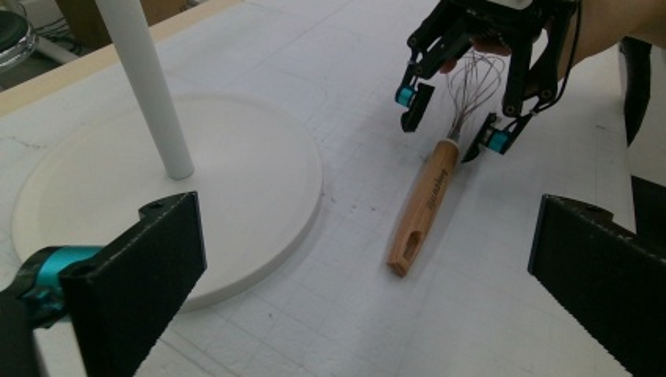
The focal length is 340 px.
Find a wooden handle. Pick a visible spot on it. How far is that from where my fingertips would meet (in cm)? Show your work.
Where the fingertips would meet: pixel (362, 211), depth ≈ 11.4 cm
Wooden handle: pixel (429, 192), depth ≈ 24.2 cm
Forward = object depth − fingertip depth = 24.2 − 11.4 = 12.8 cm
Right of the fingertips ≈ 5.9 cm
Down from the fingertips ≈ -0.5 cm
Total distance = √(forward² + right² + down²) = √(12.8² + 5.9² + (-0.5)²) = 14.1 cm
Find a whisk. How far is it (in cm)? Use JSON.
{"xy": [475, 80], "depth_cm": 39.1}
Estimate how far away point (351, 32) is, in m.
0.45
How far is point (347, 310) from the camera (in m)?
0.20
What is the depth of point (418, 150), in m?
0.30
